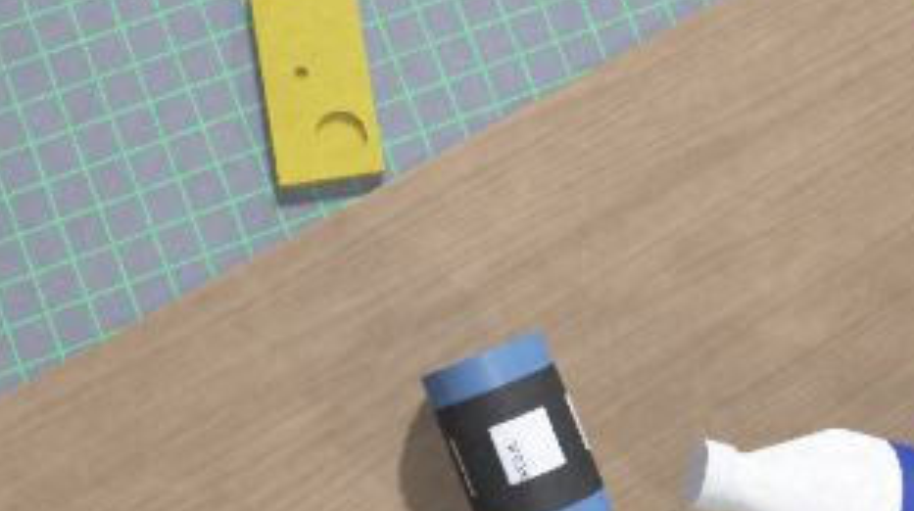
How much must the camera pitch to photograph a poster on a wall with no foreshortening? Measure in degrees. 80
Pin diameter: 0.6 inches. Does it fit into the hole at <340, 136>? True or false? True.
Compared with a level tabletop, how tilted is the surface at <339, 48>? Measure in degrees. 0
